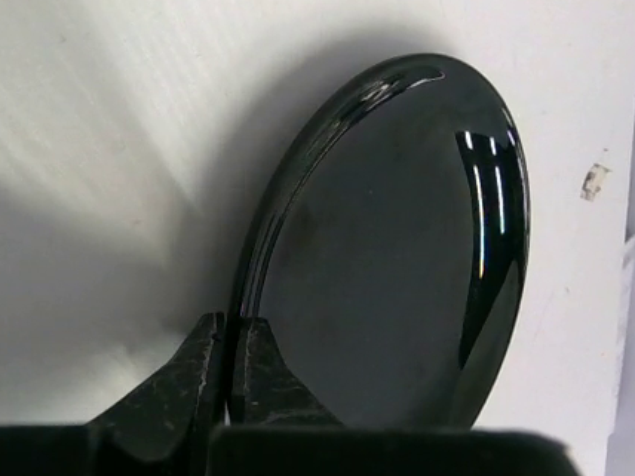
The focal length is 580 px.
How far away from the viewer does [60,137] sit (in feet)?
0.364

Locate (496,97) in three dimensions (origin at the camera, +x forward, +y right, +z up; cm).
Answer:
(21.0, 6.1, 4.8)

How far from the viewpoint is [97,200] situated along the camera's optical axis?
0.121 metres

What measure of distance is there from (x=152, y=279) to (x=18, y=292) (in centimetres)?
3.2

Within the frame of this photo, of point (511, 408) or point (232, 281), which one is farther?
point (511, 408)

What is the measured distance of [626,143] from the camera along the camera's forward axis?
0.365 metres

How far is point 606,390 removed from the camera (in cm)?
53.2

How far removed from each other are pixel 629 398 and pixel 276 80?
0.635 m

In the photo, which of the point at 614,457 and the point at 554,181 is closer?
the point at 554,181

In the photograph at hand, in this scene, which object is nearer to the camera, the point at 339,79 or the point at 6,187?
the point at 6,187

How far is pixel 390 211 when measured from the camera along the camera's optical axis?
7.64 inches

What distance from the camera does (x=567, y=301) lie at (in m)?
0.379

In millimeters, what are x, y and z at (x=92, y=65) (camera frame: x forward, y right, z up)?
(112, -44, 34)

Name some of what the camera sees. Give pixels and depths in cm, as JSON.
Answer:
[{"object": "countertop", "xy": [18, 126], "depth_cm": 10.5}, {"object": "glossy black plate", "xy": [387, 245], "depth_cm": 19.7}]

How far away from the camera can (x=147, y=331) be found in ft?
0.460

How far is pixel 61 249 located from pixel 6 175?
0.020m

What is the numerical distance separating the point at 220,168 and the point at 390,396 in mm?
120

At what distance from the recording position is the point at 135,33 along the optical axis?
0.117m
